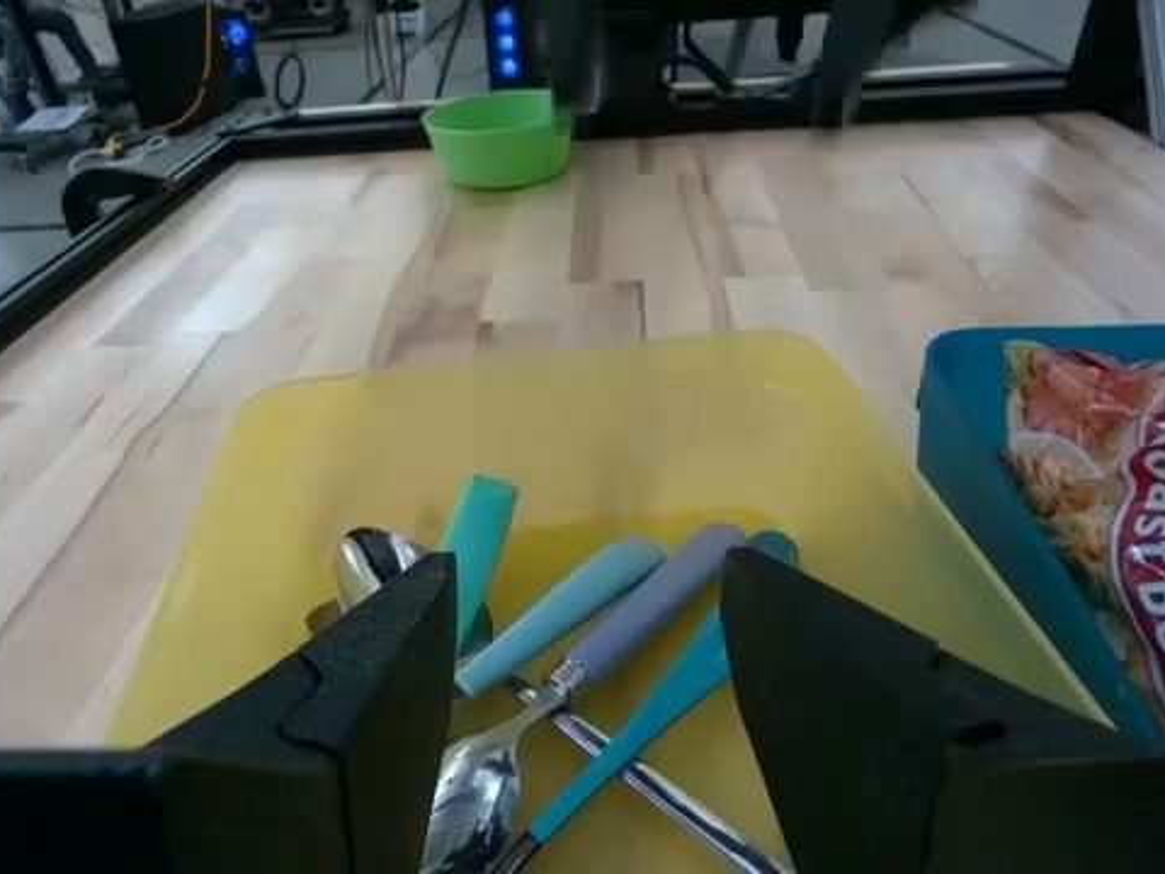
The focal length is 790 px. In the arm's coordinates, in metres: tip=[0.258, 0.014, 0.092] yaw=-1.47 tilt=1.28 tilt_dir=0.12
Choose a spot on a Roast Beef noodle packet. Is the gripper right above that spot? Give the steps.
Roast Beef noodle packet: at (1146, 452)
Going straight down, the gripper lands: below the image
Error right in the image ≈ 0.129 m
Error up in the image ≈ 0.062 m
Image right, in the arm's axes = (cos(yaw), sin(yaw)) = (cos(-1.47), sin(-1.47)) = (0.101, -0.995)
Image up, in the arm's axes = (-sin(yaw), cos(yaw)) = (0.995, 0.101)
Move = error right × image right + error up × image up = 0.129 × (0.101, -0.995) + 0.062 × (0.995, 0.101) = (0.075, -0.122) m
Goal = tip + move = (0.258, 0.014) + (0.075, -0.122) = (0.333, -0.108) m
Length of the move = √(0.075² + (-0.122)²) = 0.143 m
Lined up (within 0.02 m)? 0.143 ≥ 0.02, so no
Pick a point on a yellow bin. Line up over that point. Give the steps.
Yellow bin: at (654, 438)
Going straight down, the gripper lands: below the image
Error right in the image ≈ 0.029 m
Error up in the image ≈ 0.135 m
Image right, in the arm's axes = (cos(yaw), sin(yaw)) = (cos(-1.47), sin(-1.47)) = (0.101, -0.995)
Image up, in the arm's axes = (-sin(yaw), cos(yaw)) = (0.995, 0.101)
Move = error right × image right + error up × image up = 0.029 × (0.101, -0.995) + 0.135 × (0.995, 0.101) = (0.137, -0.015) m
Goal = tip + move = (0.258, 0.014) + (0.137, -0.015) = (0.395, -0.001) m
Length of the move = √(0.137² + (-0.015)²) = 0.138 m
Lined up before the move (within 0.02 m)? 0.138 ≥ 0.02, so no
